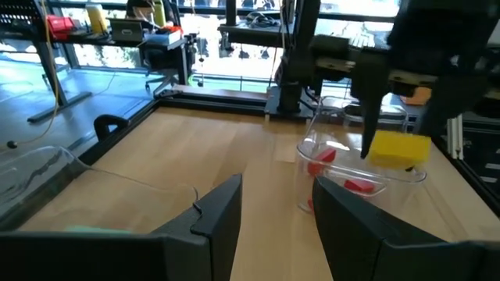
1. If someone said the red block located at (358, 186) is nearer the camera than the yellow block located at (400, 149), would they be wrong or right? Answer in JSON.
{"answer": "wrong"}
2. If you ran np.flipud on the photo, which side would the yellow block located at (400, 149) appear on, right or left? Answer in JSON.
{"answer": "right"}
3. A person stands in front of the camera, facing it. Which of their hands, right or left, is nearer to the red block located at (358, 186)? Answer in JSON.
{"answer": "left"}
